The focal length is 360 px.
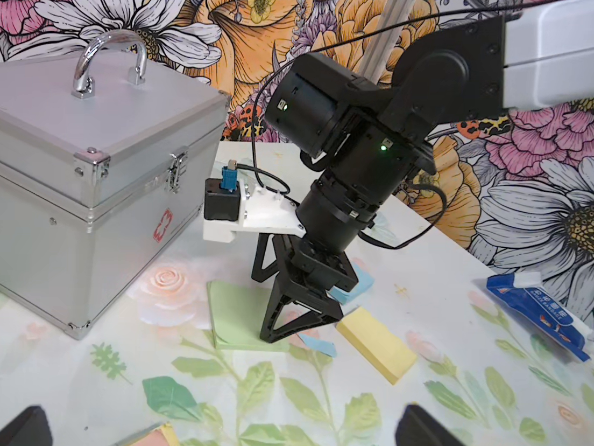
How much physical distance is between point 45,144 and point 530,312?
2.135 feet

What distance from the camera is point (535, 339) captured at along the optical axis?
581 millimetres

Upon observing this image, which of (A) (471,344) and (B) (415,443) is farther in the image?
(A) (471,344)

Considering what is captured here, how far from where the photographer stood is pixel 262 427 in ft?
0.971

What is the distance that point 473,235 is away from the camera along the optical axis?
81.0 centimetres

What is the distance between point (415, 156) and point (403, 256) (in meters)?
0.347

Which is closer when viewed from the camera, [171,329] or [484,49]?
[484,49]

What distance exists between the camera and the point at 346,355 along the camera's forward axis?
1.316 feet

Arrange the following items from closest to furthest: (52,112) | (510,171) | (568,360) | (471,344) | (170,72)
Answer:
(52,112), (170,72), (471,344), (568,360), (510,171)

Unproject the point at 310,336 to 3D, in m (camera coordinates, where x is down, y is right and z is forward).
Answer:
(0.113, 0.010, 0.399)

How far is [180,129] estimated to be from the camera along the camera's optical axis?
0.313m

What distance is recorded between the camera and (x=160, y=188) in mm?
317

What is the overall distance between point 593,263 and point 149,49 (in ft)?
2.575

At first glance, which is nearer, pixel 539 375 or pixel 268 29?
pixel 539 375

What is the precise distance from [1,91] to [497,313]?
2.159 ft

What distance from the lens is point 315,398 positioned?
0.340 m

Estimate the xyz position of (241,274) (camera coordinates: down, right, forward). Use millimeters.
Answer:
(58, -70, 429)

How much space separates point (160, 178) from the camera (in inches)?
12.07

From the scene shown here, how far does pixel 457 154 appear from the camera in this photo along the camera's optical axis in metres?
0.813

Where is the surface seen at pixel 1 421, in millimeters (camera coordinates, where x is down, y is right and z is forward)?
(126, -199, 211)

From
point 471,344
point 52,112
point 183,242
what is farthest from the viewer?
point 471,344

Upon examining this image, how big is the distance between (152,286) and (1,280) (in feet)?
0.445

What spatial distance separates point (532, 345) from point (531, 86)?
0.424 meters
